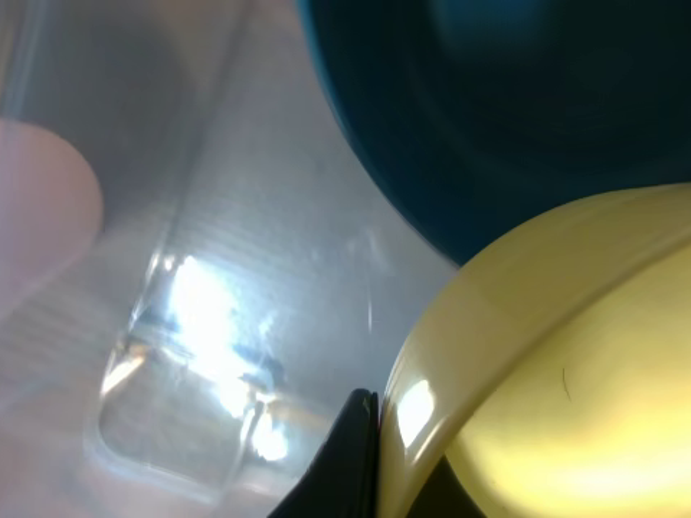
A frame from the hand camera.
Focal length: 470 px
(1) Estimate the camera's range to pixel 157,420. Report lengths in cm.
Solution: Roughly 22.6 cm.
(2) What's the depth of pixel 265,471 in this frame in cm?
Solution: Roughly 23.2 cm.
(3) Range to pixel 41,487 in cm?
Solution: Roughly 24.0 cm.
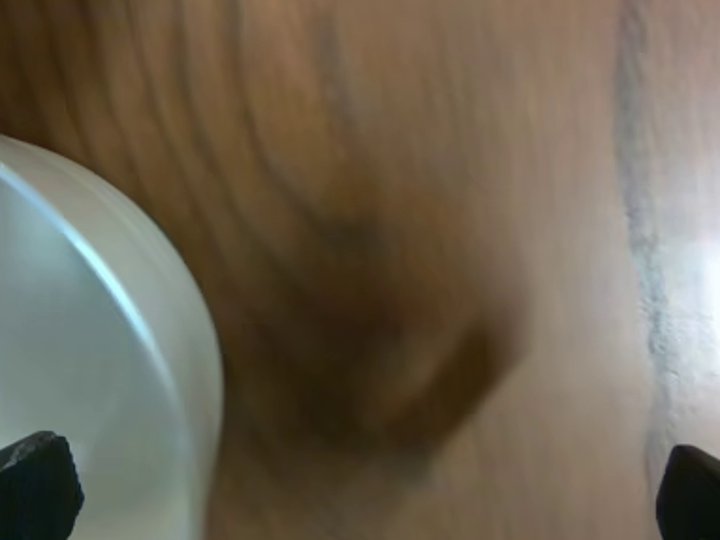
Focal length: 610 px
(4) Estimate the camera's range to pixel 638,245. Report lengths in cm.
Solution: Roughly 11.9 cm.
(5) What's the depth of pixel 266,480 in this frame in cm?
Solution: Roughly 14.1 cm.
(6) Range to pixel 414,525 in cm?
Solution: Roughly 14.0 cm.
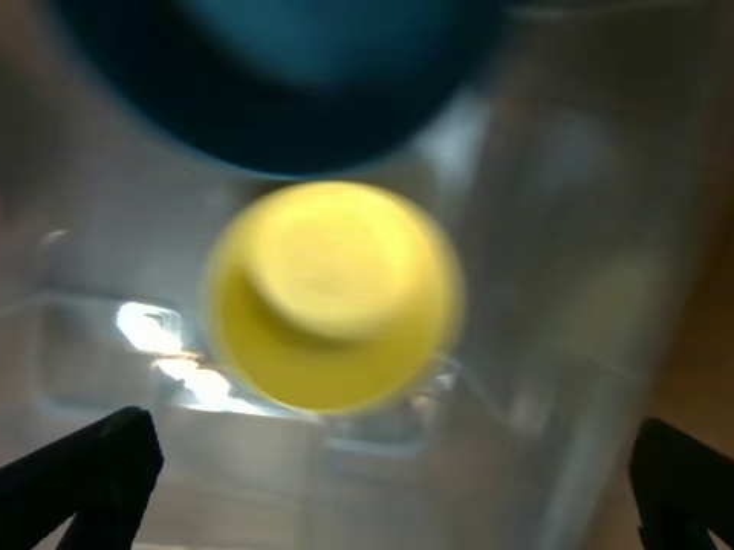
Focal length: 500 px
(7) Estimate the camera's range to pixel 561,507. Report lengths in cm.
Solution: Roughly 38.6 cm.
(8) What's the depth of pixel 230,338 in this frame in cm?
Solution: Roughly 28.0 cm.
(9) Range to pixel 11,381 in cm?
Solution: Roughly 29.9 cm.
